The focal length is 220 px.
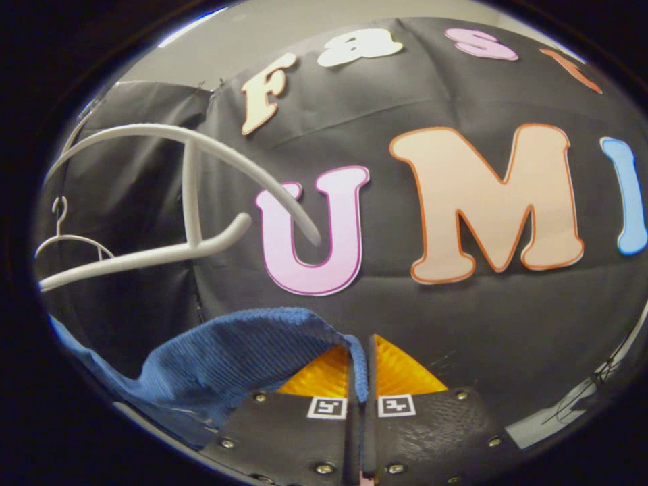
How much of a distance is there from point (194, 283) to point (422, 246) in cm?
73.1

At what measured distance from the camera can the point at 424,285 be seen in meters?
0.350

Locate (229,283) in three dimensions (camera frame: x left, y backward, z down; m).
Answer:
(0.285, -0.591, 0.131)

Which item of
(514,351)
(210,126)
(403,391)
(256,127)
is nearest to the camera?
(403,391)

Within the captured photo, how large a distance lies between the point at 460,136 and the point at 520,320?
40.3cm

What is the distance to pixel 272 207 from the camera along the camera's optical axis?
1.662ft

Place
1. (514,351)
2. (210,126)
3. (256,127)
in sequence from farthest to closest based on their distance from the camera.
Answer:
(210,126) → (256,127) → (514,351)

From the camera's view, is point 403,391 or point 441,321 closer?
point 403,391

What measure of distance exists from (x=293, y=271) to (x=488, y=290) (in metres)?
0.399

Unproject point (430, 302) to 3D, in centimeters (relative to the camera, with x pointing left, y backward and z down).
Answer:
(-19.0, -34.4, 12.3)

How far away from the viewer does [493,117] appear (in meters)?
0.231

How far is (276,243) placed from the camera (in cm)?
49.7

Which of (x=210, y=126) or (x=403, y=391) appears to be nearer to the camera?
(x=403, y=391)

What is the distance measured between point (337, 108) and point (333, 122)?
0.045m

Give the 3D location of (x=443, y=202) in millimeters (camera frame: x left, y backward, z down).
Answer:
(-198, -317, -81)

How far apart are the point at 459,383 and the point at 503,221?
402 millimetres

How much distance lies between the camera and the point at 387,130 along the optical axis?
1.159 feet

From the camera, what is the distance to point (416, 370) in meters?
0.084

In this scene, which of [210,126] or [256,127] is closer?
[256,127]

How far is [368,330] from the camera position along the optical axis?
1.322ft

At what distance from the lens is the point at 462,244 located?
311mm

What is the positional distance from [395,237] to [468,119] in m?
0.296

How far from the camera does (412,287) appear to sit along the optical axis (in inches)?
14.21
